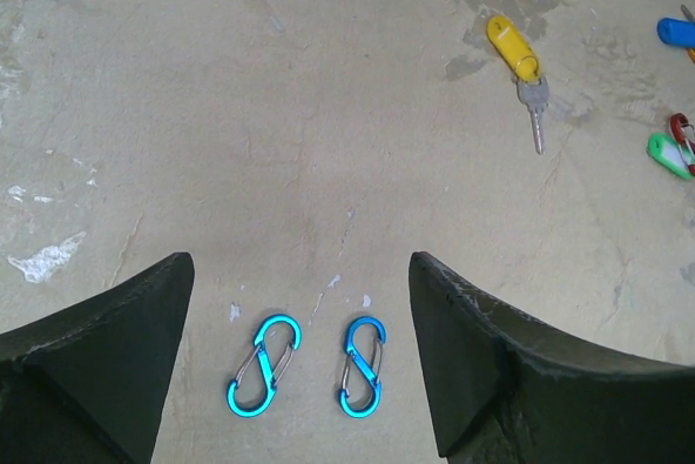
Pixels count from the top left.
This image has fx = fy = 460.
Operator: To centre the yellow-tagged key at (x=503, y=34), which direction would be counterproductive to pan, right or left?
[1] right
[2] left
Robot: [2]
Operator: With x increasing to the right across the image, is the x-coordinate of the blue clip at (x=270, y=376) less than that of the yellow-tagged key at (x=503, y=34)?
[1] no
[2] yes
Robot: [2]
